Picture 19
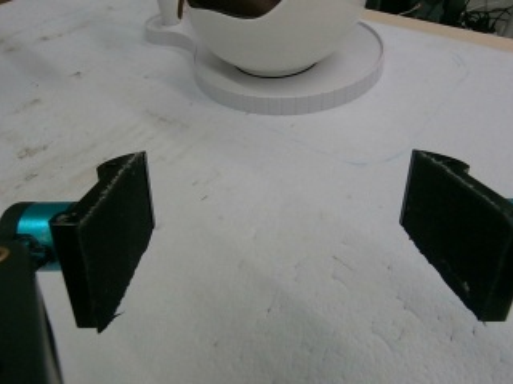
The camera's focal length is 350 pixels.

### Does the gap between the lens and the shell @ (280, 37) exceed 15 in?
no

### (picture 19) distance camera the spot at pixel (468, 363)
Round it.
5 in

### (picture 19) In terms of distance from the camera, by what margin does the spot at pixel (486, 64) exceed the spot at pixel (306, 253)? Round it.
4 in

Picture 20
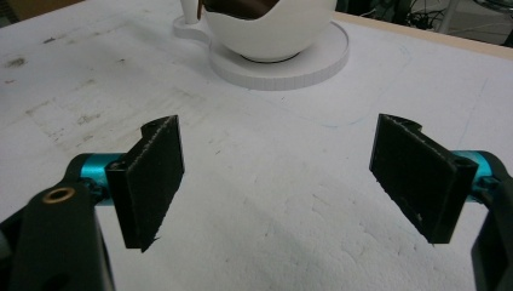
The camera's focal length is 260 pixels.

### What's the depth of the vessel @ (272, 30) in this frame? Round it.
9 in

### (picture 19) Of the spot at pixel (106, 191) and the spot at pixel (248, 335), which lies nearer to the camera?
the spot at pixel (106, 191)

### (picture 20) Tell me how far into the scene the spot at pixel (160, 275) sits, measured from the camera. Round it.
6 in

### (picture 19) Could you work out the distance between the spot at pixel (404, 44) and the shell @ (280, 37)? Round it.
6 in

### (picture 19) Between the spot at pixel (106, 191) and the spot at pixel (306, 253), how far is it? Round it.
5 in

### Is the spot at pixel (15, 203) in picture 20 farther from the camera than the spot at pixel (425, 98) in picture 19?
no

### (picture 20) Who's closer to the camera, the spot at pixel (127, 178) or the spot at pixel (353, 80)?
the spot at pixel (127, 178)

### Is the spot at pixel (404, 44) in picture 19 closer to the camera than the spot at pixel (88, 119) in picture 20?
no

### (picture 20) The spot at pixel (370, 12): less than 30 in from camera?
no

